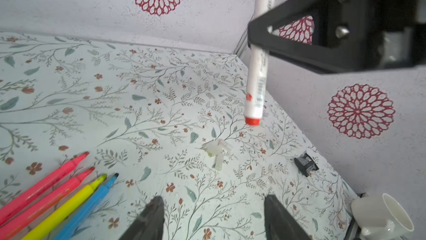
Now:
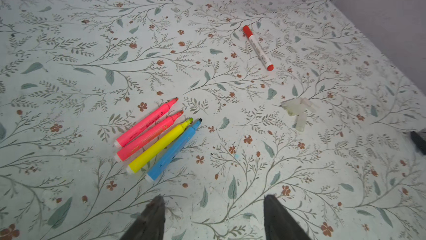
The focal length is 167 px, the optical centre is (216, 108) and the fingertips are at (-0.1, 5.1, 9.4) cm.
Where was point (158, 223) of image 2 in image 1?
out of view
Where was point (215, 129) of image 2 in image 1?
[134, 182]
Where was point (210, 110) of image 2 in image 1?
[130, 161]
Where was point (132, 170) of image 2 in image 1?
out of view
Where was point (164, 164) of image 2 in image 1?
out of view
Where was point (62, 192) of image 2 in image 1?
out of view
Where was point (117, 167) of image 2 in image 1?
out of view
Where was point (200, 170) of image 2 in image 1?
[113, 237]
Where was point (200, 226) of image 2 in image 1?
out of view
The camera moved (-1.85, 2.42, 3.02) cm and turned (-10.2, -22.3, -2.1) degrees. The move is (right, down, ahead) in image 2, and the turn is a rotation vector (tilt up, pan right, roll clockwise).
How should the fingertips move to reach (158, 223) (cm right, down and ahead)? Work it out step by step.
Same point in image 1: out of view, so can't triangulate
Depth by eye ≈ 7.9 cm
Right of the camera ≈ -2.7 cm
Down from the camera ≈ 5.1 cm
From the fingertips = (right, down, depth) - fingertips = (-2.7, 5.1, 7.9) - (-0.1, 5.1, 9.4) = (-2.6, 0.0, -1.5) cm
Between the fingers? maybe
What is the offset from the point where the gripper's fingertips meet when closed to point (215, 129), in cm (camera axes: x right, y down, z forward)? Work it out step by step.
Same point in image 1: (134, 182)
Lens distortion: small, but non-square pixels can throw off triangulation
Depth by eye ≈ 30.3 cm
Right of the camera ≈ -0.1 cm
Down from the camera ≈ 3.5 cm
From the fingertips = (right, down, depth) - fingertips = (-0.1, 3.5, 30.3) - (-0.1, 5.1, 9.4) = (0.0, -1.6, 20.9) cm
Between the fingers? no
